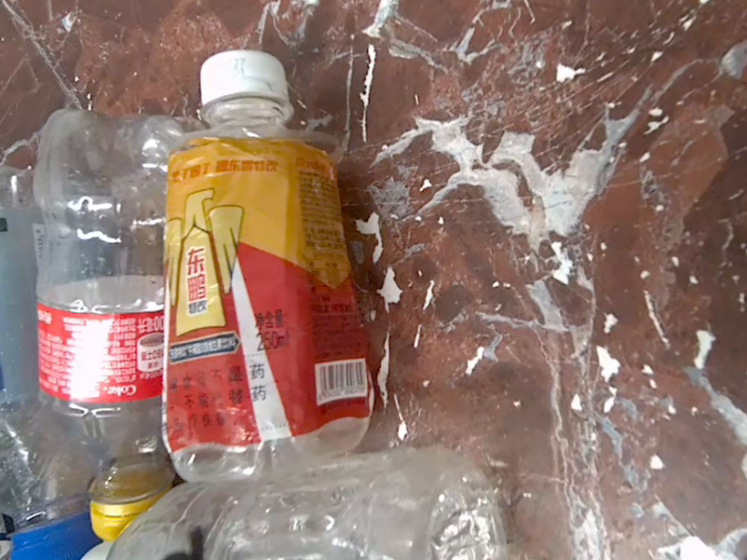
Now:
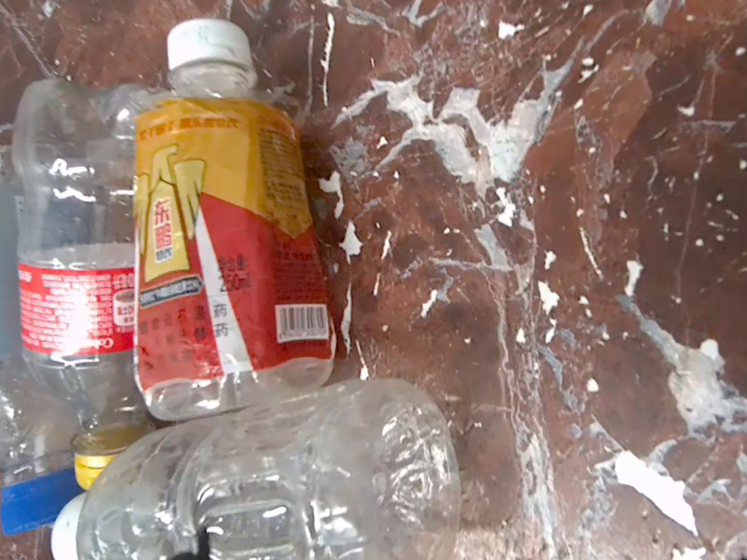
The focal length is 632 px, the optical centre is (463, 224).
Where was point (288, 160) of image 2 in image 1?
[327, 204]
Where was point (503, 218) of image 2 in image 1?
[558, 275]
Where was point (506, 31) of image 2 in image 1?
[564, 74]
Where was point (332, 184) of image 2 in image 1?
[371, 226]
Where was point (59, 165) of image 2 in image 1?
[84, 202]
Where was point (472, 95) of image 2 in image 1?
[526, 141]
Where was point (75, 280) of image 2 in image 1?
[98, 324]
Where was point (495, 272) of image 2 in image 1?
[549, 332]
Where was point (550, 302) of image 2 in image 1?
[610, 369]
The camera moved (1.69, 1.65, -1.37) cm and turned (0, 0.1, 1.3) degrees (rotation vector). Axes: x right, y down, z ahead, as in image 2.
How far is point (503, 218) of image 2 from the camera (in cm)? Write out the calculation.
Same point in image 1: (558, 275)
Lens distortion: small
Corrected for the turn = (558, 275) rotated by (0, -0.1, -1.3) degrees = (558, 273)
Disparity in x = 558 - 503 = 55 px
Pixels from centre = 558 - 463 = 95 px
Depth = (focal length * move right - pixels from centre * move ahead) / disparity = (632 * 1.69 - 95 * (-1.37)) / 55 = (1068.08 - (-130.15)) / 55 = 1198.23 / 55 = 21.8 cm
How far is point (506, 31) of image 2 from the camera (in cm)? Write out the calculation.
Same point in image 1: (564, 74)
Lens distortion: small, but non-square pixels can throw off triangulation
Depth ≈ 22.0 cm
